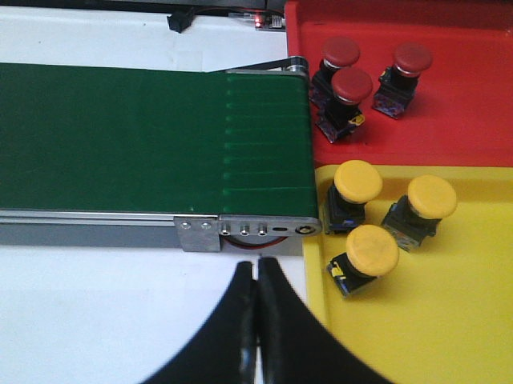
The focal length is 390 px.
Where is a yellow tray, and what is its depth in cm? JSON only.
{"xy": [431, 322], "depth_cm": 33.1}
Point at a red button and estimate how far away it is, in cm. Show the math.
Location: (341, 51)
Endpoints: (322, 51), (359, 51)
Size in the image = 359 - 322 = 37 px
Actual size ≈ 3.5 cm
Distance from the camera = focal length · actual size / size in the image = 390 · 3.5 / 37 = 36.9 cm
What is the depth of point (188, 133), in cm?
33.6
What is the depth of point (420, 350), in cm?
31.9
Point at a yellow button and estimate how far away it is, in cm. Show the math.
Location: (371, 247)
Endpoints: (346, 250), (398, 250)
Size in the image = 398 - 346 = 52 px
Actual size ≈ 3.7 cm
Distance from the camera = focal length · actual size / size in the image = 390 · 3.7 / 52 = 27.8 cm
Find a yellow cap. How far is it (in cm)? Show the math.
Location: (358, 182)
Endpoints: (344, 163), (371, 199)
Size in the image = √((371 - 344)² + (199 - 163)²) = 45 px
Actual size ≈ 3.6 cm
Distance from the camera = focal length · actual size / size in the image = 390 · 3.6 / 45 = 31.2 cm
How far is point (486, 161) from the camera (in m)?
0.386
